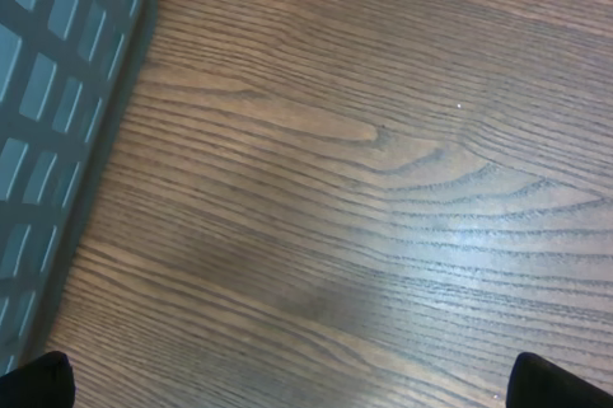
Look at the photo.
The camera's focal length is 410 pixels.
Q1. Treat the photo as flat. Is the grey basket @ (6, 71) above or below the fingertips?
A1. Above

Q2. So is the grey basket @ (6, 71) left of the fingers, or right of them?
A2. Left

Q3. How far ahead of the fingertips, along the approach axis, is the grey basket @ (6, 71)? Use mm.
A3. ~90 mm

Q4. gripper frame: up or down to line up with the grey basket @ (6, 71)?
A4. Up

